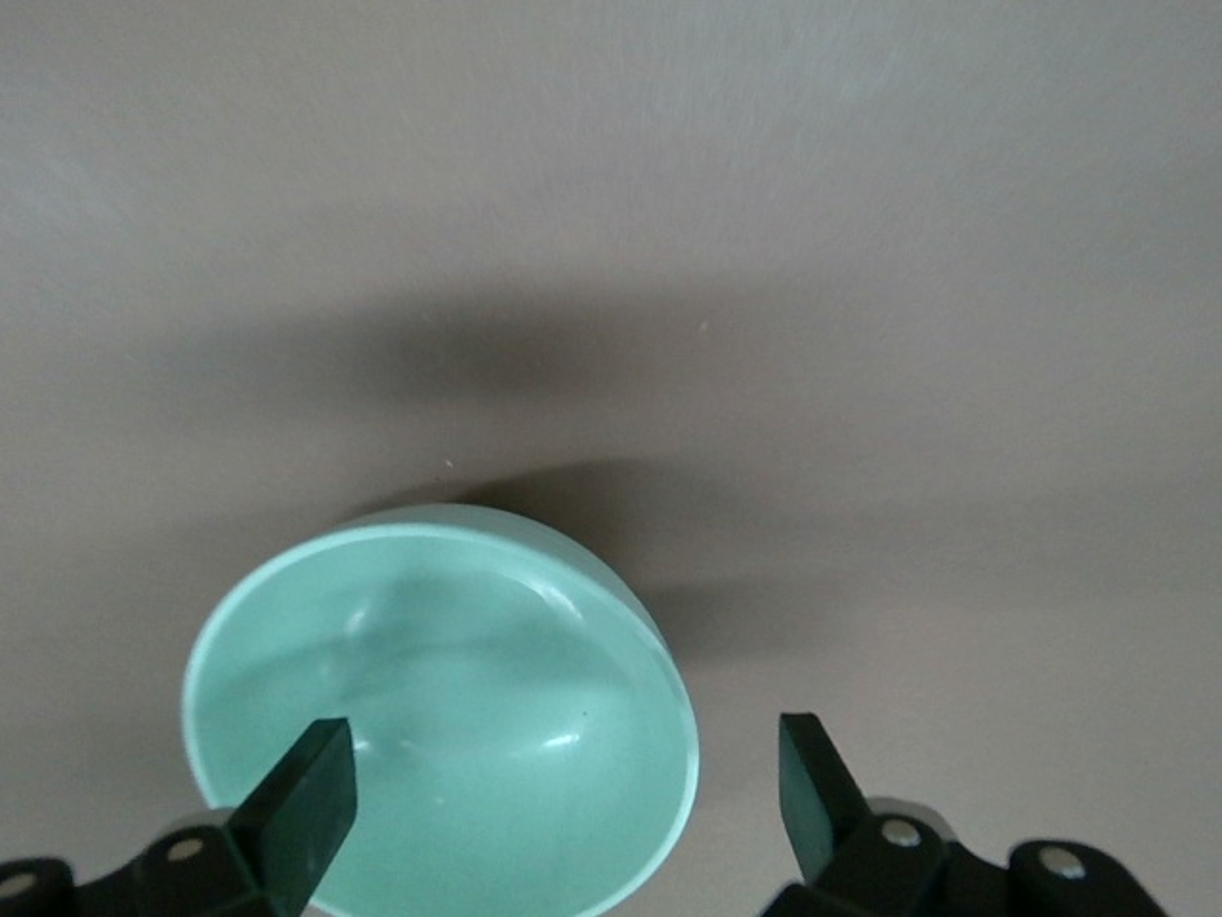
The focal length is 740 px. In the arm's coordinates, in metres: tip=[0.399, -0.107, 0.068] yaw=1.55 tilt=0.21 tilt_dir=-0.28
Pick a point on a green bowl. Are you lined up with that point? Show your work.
Green bowl: pixel (503, 679)
Where the gripper would land: (587, 602)
Offset right in the picture ≈ -0.028 m
Offset up in the picture ≈ -0.032 m
Picture right, in the arm's axes = (cos(yaw), sin(yaw)) = (cos(1.55), sin(1.55)) = (0.021, 1.000)
Picture up, in the arm's axes = (-sin(yaw), cos(yaw)) = (-1.000, 0.021)
Move = offset right × picture right + offset up × picture up = -0.028 × (0.021, 1.000) + (-0.032) × (-1.000, 0.021) = (0.031, -0.029) m
Goal = tip + move = (0.399, -0.107) + (0.031, -0.029) = (0.430, -0.136) m
Length of the move = √(0.031² + (-0.029)²) = 0.042 m
Lined up (within 0.02 m)? 0.042 ≥ 0.02, so no
